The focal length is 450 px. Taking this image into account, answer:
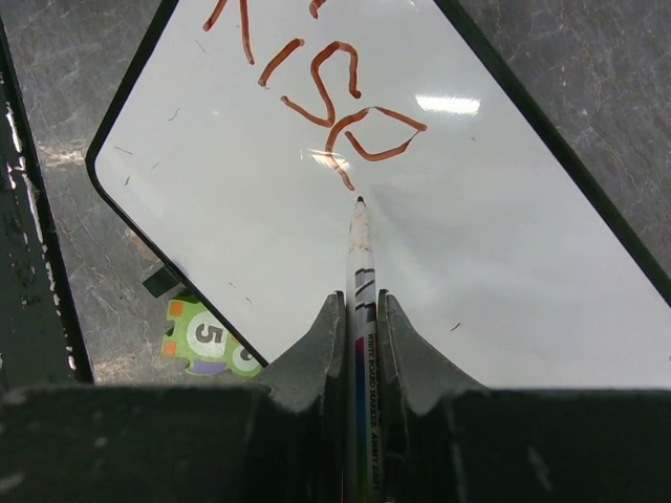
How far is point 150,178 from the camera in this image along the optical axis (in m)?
0.25

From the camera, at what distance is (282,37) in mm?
178

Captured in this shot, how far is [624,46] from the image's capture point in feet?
1.05

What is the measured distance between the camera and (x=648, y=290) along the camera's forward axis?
15.9 cm

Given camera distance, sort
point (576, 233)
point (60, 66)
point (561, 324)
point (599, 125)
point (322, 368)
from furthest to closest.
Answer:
point (599, 125) → point (60, 66) → point (561, 324) → point (576, 233) → point (322, 368)

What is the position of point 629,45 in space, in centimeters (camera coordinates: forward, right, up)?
(32.2, 22.1, 15.5)

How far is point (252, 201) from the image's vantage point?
22.9cm

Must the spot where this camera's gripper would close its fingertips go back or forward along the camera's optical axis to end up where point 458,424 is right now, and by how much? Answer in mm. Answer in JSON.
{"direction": "back", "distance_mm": 117}

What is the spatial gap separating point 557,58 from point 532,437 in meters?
0.36

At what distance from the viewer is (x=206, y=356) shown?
28.9 cm

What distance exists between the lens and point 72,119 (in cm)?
29.3

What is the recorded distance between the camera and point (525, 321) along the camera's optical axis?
190 mm

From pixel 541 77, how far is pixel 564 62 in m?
0.02

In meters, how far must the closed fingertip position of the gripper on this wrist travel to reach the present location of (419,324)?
0.08

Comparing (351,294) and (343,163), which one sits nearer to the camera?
(351,294)

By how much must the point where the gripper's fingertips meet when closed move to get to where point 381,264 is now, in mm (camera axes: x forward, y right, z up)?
(63, 12, 11)

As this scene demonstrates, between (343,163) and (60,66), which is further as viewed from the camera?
(60,66)

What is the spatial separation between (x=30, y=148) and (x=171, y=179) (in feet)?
0.37

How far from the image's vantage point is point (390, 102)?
6.72 inches

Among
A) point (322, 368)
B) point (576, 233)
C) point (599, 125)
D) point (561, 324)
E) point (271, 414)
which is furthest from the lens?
point (599, 125)

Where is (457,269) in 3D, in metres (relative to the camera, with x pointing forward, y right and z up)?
(0.193, 0.053, -0.008)

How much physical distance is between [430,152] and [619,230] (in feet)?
0.24

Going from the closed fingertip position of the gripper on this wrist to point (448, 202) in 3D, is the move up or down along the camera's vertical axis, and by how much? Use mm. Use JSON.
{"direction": "up", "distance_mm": 37}

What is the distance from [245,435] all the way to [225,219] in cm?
21.9

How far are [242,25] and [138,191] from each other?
0.399 ft

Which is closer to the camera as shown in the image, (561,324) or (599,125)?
(561,324)

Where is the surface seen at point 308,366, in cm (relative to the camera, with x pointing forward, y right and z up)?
(8.6, -0.5, -2.2)
